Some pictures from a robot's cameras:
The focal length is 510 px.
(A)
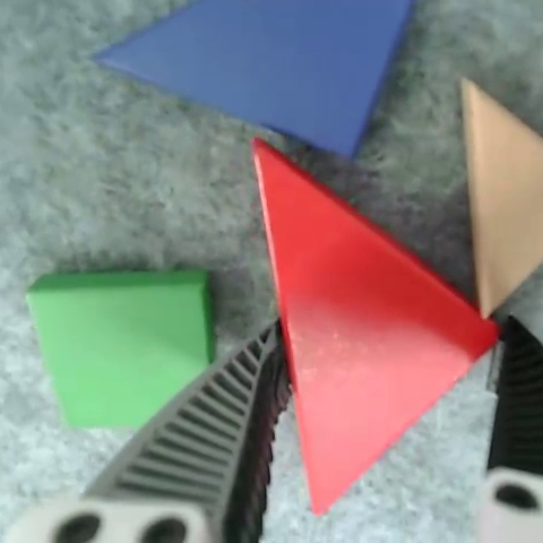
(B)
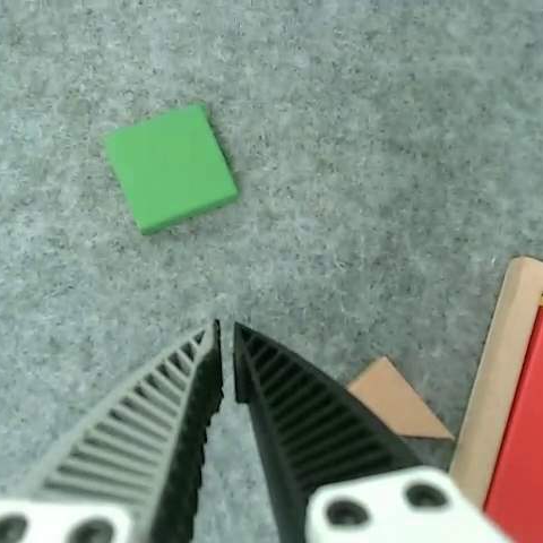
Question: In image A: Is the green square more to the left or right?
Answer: left

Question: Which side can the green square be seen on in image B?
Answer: left

